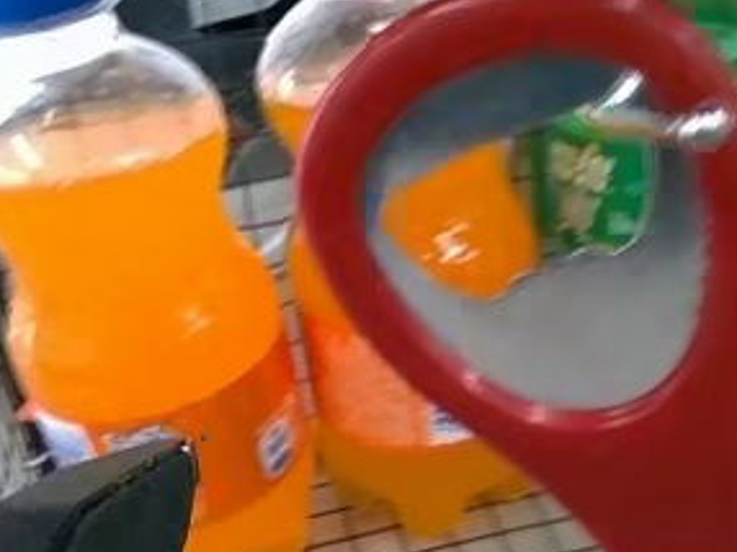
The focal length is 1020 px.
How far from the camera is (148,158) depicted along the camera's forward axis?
0.213 metres

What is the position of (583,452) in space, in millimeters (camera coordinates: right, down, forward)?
(25, 21, 118)

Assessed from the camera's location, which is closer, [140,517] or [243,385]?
[140,517]

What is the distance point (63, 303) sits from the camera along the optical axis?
220 millimetres

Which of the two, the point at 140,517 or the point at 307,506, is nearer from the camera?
the point at 140,517

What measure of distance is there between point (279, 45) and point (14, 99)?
57 millimetres

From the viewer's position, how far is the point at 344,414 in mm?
253

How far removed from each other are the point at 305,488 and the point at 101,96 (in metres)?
0.108

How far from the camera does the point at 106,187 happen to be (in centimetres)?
21.0

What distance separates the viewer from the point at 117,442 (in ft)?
0.745

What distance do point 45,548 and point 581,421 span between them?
6.6 centimetres

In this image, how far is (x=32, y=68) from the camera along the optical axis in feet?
0.692

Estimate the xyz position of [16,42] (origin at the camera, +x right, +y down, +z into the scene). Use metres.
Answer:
(-0.067, -0.044, 0.207)

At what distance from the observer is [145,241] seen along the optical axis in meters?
0.215

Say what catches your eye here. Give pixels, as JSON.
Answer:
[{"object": "opener", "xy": [565, 295]}]

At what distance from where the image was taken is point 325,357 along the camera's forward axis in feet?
0.813

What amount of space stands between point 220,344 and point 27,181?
1.98 inches
